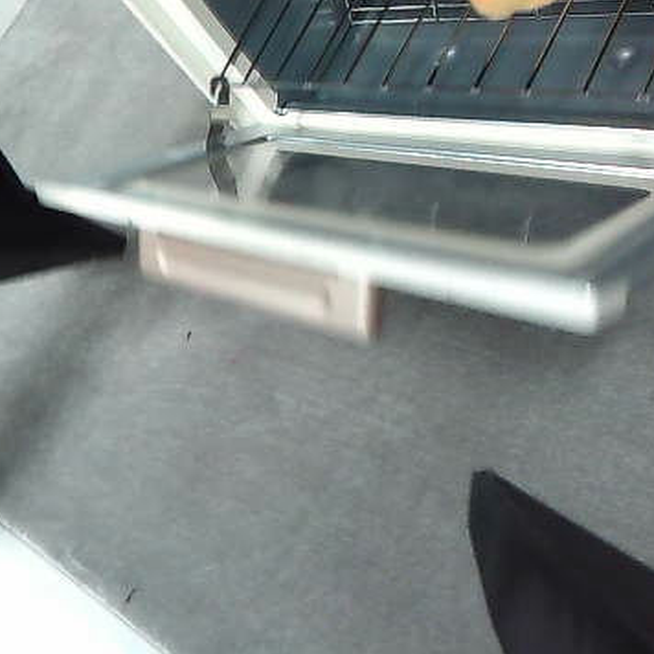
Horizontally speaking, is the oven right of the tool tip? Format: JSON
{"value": true}
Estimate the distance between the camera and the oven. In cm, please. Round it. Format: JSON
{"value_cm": 41}
